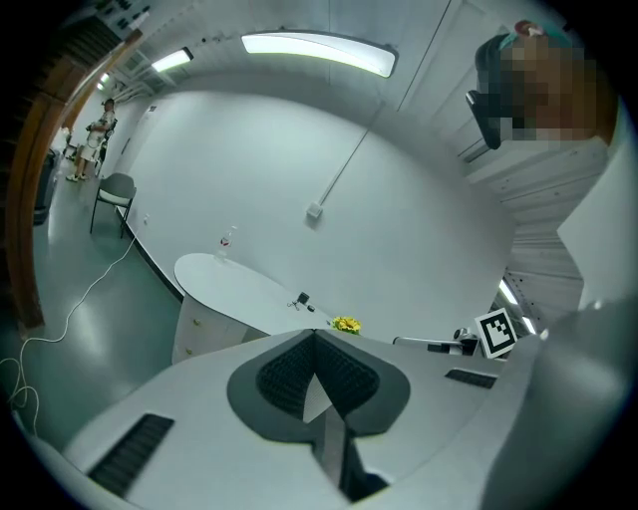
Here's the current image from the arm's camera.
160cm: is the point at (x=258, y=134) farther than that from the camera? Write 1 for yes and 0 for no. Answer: 0
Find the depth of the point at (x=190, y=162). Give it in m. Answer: 1.073m.
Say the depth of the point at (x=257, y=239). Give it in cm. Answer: 105.5cm.
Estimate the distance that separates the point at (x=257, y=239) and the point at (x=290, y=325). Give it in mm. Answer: 673mm.
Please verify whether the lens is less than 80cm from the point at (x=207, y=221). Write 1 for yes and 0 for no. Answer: 0
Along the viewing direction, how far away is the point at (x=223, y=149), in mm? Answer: 1049mm.
